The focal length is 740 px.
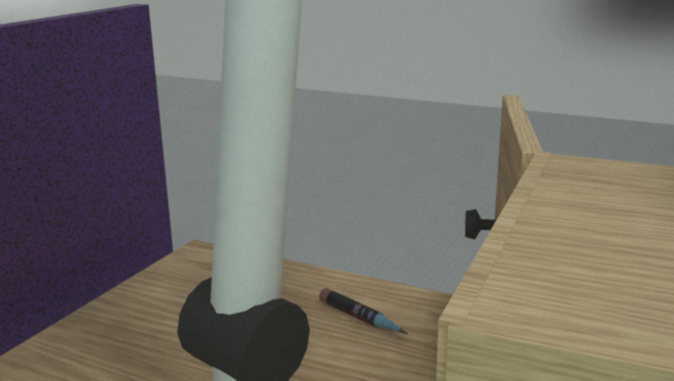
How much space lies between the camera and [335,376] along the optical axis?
642mm

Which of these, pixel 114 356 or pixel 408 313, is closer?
pixel 114 356

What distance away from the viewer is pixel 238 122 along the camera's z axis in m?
0.463

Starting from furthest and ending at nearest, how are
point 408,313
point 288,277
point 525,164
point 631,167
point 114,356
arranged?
point 288,277 > point 408,313 > point 114,356 > point 525,164 > point 631,167

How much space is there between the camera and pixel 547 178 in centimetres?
44.1

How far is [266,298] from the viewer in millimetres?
496

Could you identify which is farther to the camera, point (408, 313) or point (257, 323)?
point (408, 313)

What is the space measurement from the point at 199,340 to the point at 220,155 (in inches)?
5.06

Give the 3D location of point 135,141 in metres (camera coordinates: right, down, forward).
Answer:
(-0.236, -0.057, 0.867)

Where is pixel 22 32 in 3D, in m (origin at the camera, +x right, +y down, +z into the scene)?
(-0.299, -0.150, 0.704)

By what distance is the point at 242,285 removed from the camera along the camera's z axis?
1.598ft

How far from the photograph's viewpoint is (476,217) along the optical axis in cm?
65.5

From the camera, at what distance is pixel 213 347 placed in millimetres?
495

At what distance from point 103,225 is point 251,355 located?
42.2 cm

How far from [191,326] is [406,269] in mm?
2222

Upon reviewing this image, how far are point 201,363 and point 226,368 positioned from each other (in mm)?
181

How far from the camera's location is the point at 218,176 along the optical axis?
484mm

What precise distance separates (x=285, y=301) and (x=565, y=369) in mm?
265

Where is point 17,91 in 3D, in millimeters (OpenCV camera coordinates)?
(-306, -95, 708)

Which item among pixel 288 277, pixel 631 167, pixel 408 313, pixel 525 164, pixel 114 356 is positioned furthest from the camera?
pixel 288 277

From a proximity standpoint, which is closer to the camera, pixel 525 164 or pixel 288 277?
pixel 525 164

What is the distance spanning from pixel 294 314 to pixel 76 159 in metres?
0.395

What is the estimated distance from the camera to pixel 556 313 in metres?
0.292
